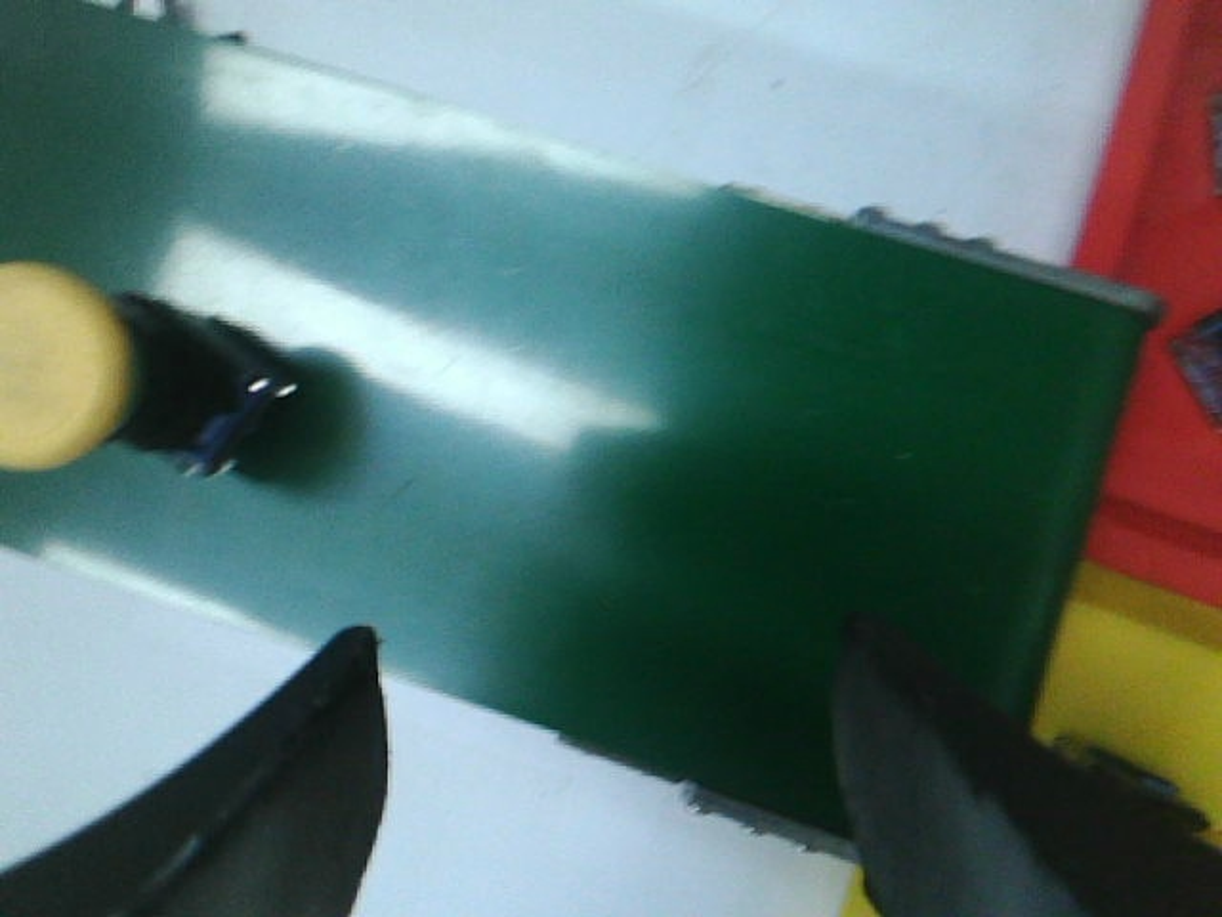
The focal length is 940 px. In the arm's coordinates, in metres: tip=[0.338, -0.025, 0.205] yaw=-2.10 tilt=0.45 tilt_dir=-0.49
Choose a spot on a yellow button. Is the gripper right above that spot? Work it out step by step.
Yellow button: pixel (65, 344)
Going straight down, the gripper lands at: (636, 606)
Offset right in the picture ~ -0.099 m
Offset up in the picture ~ 0.054 m
Picture right, in the arm's axes = (cos(yaw), sin(yaw)) = (cos(-2.10), sin(-2.10)) = (-0.505, -0.863)
Picture up, in the arm's axes = (-sin(yaw), cos(yaw)) = (0.863, -0.505)
Move = offset right * picture right + offset up * picture up = -0.099 * (-0.505, -0.863) + 0.054 * (0.863, -0.505) = (0.097, 0.058) m
Goal = tip + move = (0.338, -0.025) + (0.097, 0.058) = (0.435, 0.033) m
Length of the move = sqrt(0.097**2 + 0.058**2) = 0.113 m
Lined up (within 0.02 m)? 0.113 >= 0.02, so no
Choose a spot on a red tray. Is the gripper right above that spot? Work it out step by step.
Red tray: pixel (1152, 234)
Going straight down, the gripper lands at: (636, 606)
Offset right in the picture ~ 0.162 m
Offset up in the picture ~ 0.105 m
Picture right, in the arm's axes = (cos(yaw), sin(yaw)) = (cos(-2.10), sin(-2.10)) = (-0.505, -0.863)
Picture up, in the arm's axes = (-sin(yaw), cos(yaw)) = (0.863, -0.505)
Move = offset right * picture right + offset up * picture up = 0.162 * (-0.505, -0.863) + 0.105 * (0.863, -0.505) = (0.009, -0.193) m
Goal = tip + move = (0.338, -0.025) + (0.009, -0.193) = (0.347, -0.218) m
Length of the move = sqrt(0.009**2 + (-0.193)**2) = 0.193 m
Lined up (within 0.02 m)? 0.193 >= 0.02, so no
